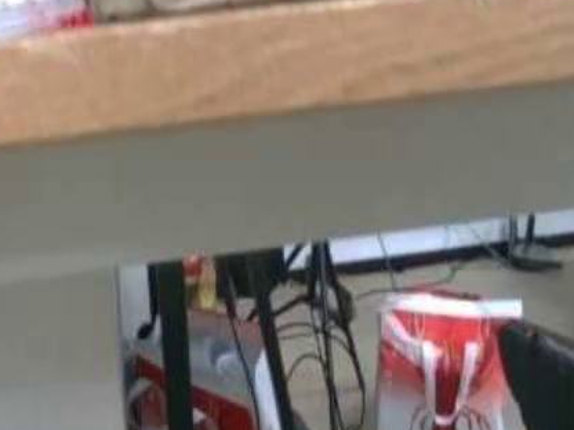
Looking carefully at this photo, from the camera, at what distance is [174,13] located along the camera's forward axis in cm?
21.8

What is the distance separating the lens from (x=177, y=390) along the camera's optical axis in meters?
0.973

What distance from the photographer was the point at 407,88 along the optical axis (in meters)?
0.186

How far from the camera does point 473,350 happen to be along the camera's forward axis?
148.7 cm

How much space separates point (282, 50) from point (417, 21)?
3.5 centimetres

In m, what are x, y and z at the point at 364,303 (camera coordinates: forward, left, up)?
(2.682, -0.298, -0.267)

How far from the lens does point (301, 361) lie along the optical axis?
6.871 feet

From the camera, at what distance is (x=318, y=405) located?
6.034ft

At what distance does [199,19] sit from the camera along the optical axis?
0.562ft

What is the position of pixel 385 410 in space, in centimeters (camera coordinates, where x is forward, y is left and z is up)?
(153.2, -21.8, -33.0)

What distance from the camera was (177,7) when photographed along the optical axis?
0.218 m

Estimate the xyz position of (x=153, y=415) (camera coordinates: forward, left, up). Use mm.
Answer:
(1071, 214, -248)

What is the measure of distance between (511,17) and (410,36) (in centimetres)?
2.6

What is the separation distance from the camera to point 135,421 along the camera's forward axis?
3.460ft

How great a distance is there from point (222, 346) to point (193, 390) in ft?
0.249

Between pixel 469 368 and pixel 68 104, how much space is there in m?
1.414
